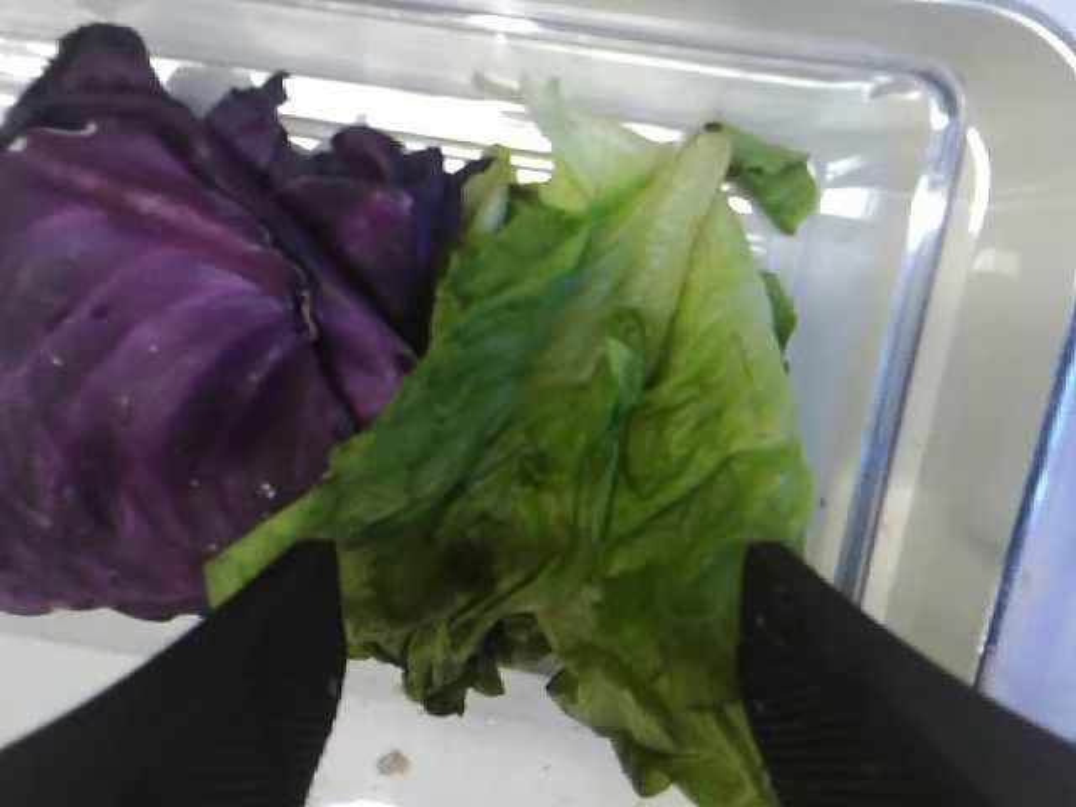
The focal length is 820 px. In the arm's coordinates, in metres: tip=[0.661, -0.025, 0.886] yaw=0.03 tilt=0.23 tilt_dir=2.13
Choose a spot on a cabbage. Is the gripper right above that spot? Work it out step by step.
Cabbage: at (204, 335)
Going straight down, the gripper lands at: (555, 549)
Error right in the picture ≈ -0.058 m
Error up in the picture ≈ 0.036 m
Picture right, in the arm's axes = (cos(yaw), sin(yaw)) = (cos(0.03), sin(0.03)) = (1.000, 0.030)
Picture up, in the arm's axes = (-sin(yaw), cos(yaw)) = (-0.030, 1.000)
Move = error right * picture right + error up * picture up = -0.058 * (1.000, 0.030) + 0.036 * (-0.030, 1.000) = (-0.059, 0.034) m
Goal = tip + move = (0.661, -0.025) + (-0.059, 0.034) = (0.602, 0.009) m
Distance to move = sqrt((-0.059)^2 + 0.034^2) = 0.068 m
Lined up (within 0.02 m)? 0.068 >= 0.02, so no
